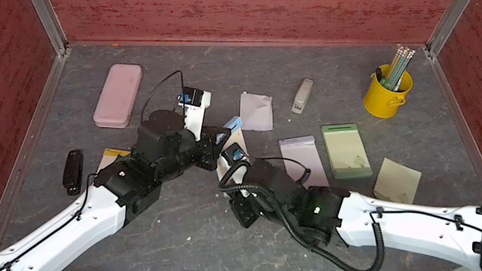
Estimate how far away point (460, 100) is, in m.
1.149
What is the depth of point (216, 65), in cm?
118.5
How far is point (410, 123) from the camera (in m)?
1.057
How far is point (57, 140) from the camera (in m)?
1.024
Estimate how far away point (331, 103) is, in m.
1.101
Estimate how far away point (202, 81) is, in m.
1.152
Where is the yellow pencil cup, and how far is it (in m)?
(381, 101), 1.018 m
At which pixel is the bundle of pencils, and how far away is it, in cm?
(402, 56), 97.9 cm
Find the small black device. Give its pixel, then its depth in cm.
(75, 161), 94.1 cm
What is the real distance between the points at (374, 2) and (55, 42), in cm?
98.6
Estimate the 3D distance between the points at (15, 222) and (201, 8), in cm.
72.0
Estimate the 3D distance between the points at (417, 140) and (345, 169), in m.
0.232
